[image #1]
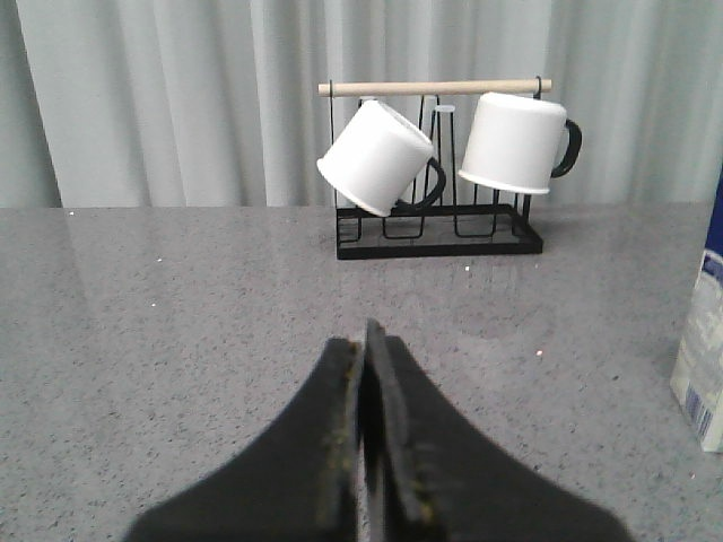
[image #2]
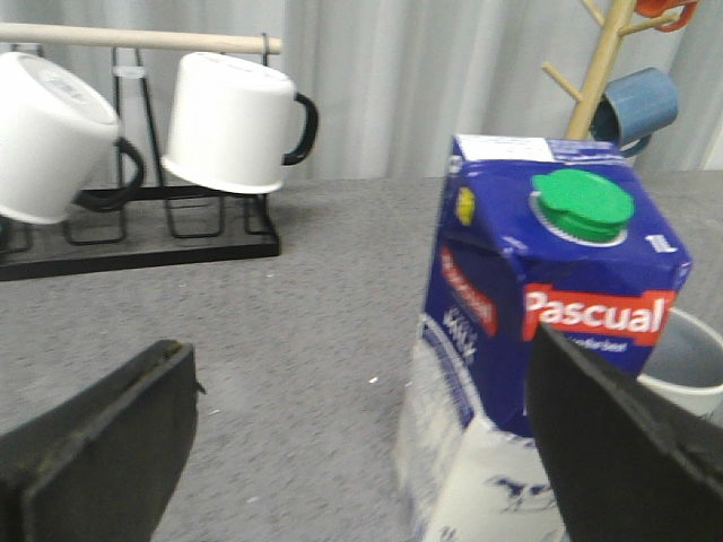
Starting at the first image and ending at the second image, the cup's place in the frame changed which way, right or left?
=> left
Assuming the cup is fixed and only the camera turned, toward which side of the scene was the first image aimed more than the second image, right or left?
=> left
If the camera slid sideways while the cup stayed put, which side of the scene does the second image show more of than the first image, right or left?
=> right
